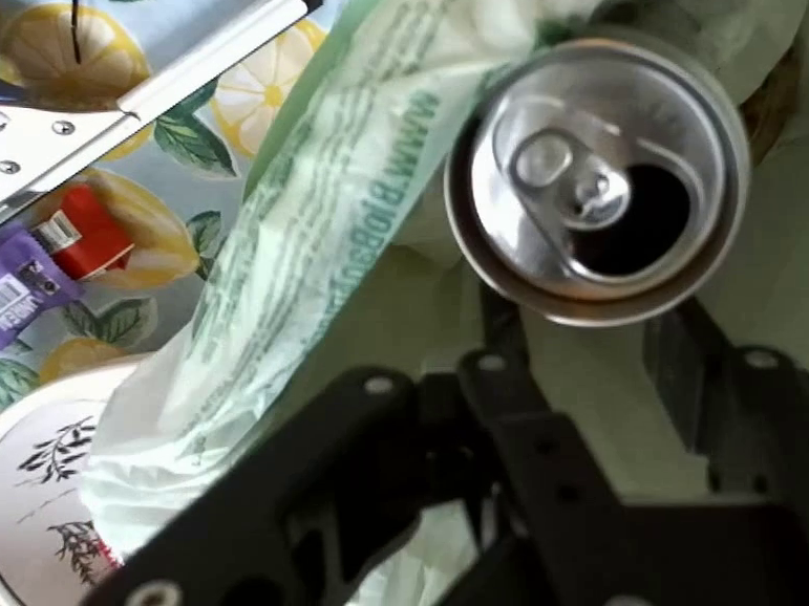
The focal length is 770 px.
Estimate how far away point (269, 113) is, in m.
0.361
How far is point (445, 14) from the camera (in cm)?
13.2
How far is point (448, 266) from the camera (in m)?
0.297
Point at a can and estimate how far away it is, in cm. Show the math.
Pixel: (598, 161)
Edges: (530, 307), (674, 49)
Apparent size = sqrt((674 - 530)^2 + (307 - 49)^2) = 295 px
Physical size: about 5.5 cm
Distance = focal length * physical size / apparent size = 770 * 5.5 / 295 = 14.4 cm
